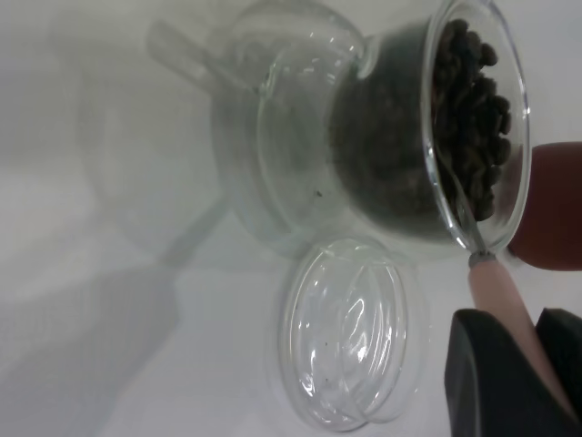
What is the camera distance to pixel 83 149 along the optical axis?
17.0 centimetres

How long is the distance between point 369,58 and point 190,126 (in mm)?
67

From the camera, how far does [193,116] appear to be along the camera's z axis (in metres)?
0.202

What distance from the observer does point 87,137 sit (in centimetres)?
17.1

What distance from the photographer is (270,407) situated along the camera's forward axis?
229 mm

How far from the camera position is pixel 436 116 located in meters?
0.187

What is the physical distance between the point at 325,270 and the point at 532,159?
0.223 meters

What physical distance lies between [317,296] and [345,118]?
0.090 metres

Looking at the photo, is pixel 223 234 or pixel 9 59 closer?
pixel 9 59

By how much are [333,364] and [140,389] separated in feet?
0.334

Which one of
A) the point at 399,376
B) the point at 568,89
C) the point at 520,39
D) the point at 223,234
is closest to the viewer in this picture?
the point at 223,234

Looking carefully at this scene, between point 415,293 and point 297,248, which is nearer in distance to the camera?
point 297,248

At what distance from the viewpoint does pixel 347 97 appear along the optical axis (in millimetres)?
190

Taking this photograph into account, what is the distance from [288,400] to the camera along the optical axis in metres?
0.236

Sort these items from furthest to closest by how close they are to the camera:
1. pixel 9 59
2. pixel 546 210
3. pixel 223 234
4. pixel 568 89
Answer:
pixel 568 89
pixel 546 210
pixel 223 234
pixel 9 59

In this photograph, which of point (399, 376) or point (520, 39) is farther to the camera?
point (520, 39)

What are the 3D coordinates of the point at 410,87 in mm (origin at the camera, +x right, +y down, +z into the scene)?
(34, -41, 165)

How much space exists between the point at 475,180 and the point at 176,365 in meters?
0.124

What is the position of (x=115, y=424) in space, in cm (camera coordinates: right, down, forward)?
(-5.7, 6.3, 17.6)

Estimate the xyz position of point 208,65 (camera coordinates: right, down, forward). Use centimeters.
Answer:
(-3.3, -5.9, 20.8)

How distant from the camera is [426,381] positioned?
32.5 centimetres

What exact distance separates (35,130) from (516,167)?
0.564ft

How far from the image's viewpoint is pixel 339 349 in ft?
0.860
